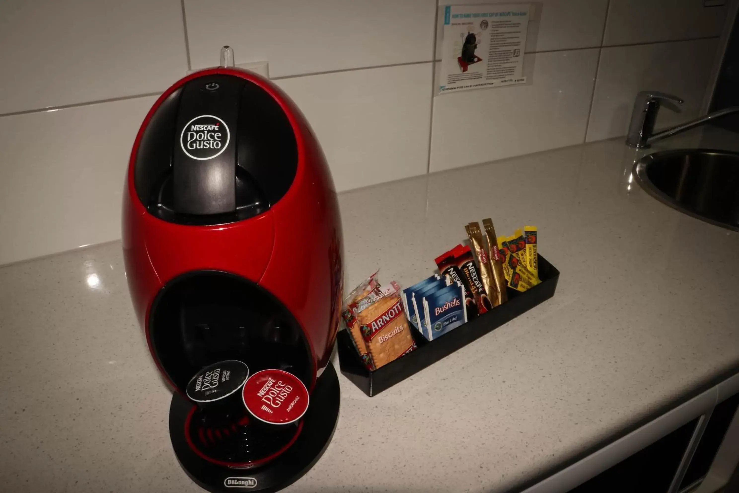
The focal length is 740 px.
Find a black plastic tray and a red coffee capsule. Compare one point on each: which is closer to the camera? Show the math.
Black plastic tray: at (445, 341), depth ≈ 69.7 cm
Red coffee capsule: at (276, 397), depth ≈ 58.5 cm
Depths: 58.5 < 69.7
Closer to the camera: red coffee capsule
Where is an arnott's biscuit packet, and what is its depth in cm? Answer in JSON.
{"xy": [352, 319], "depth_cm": 65.7}
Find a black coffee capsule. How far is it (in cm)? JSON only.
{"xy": [218, 382], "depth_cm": 58.5}
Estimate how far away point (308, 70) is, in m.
0.899
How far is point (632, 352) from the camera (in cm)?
71.9
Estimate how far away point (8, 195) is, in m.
0.802
